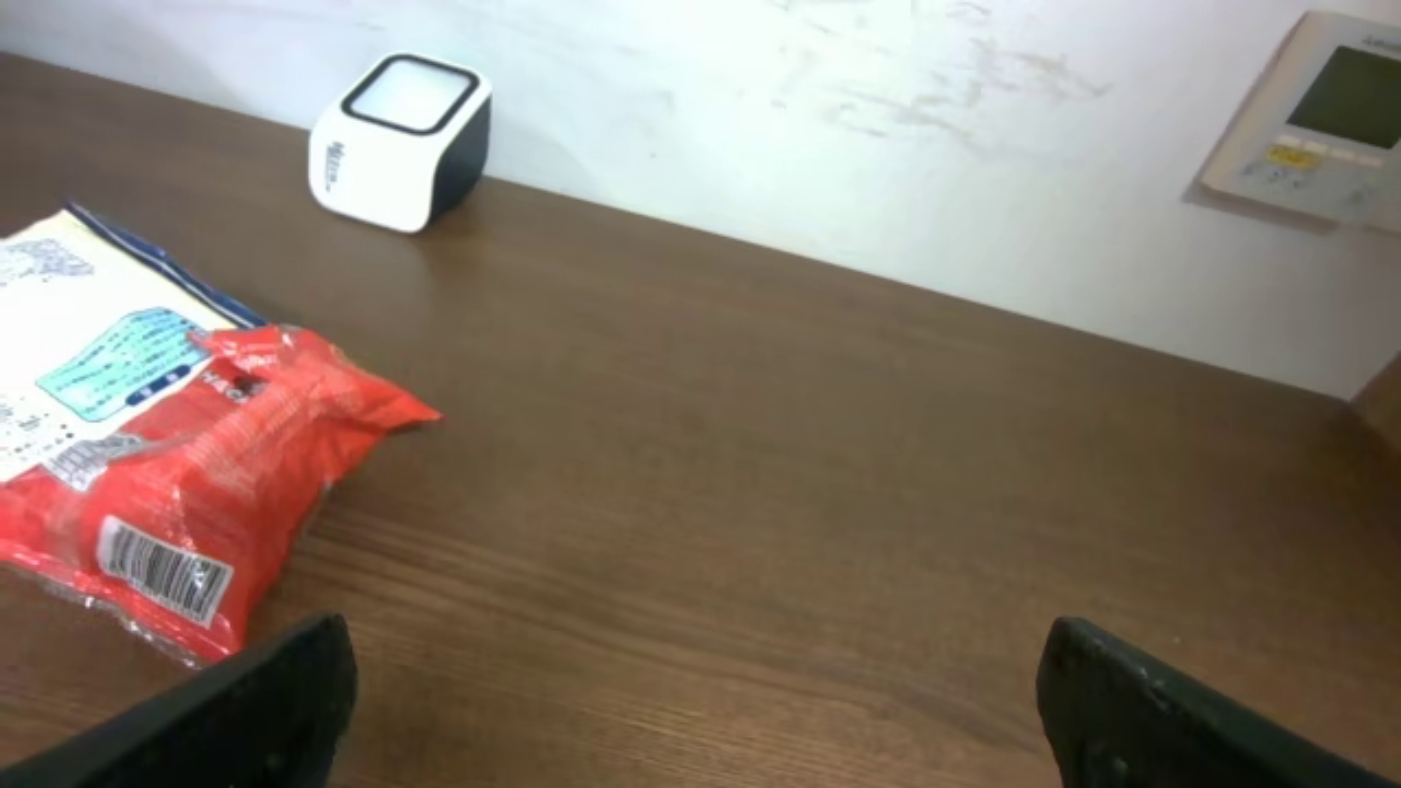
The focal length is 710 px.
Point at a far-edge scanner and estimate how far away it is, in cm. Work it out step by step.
Pixel: (399, 138)
Endpoints: (319, 118), (483, 163)
Size in pixels = sqrt((483 - 319)^2 + (163 - 118)^2) = 170 px
True size: about 11.6 cm
Depth = focal length * true size / size in pixels = 710 * 11.6 / 170 = 48.4 cm
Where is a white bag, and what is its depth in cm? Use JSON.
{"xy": [90, 349], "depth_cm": 29.2}
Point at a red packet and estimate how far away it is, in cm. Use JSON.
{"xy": [198, 493], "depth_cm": 22.9}
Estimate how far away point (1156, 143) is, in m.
0.53
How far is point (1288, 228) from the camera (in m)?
0.56
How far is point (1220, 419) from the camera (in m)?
0.56
